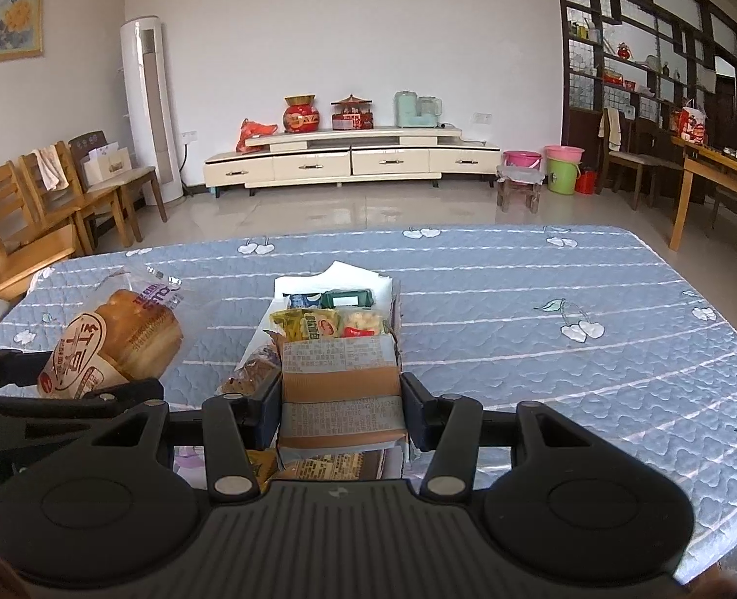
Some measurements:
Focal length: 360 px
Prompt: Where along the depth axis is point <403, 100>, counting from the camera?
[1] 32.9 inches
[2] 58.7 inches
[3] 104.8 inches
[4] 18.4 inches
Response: [3] 104.8 inches

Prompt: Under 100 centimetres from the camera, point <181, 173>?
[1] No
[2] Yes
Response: [1] No

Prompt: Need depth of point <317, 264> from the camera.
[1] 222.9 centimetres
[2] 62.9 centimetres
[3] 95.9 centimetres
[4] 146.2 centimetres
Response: [2] 62.9 centimetres

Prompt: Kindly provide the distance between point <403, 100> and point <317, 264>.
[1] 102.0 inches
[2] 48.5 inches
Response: [1] 102.0 inches

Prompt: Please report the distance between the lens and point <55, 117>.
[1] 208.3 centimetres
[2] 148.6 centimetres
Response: [2] 148.6 centimetres

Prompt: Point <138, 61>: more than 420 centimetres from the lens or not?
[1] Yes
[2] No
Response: [2] No

